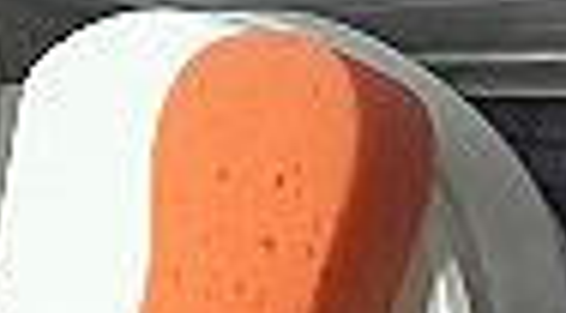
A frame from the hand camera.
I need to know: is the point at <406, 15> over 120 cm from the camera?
Nope
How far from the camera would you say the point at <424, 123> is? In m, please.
Its depth is about 0.22 m.
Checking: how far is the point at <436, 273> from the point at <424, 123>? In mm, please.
I'd say 62 mm.
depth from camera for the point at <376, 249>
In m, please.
I'd estimate 0.20 m.
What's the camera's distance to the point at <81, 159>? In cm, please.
42 cm, roughly.
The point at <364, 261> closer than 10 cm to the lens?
Nope
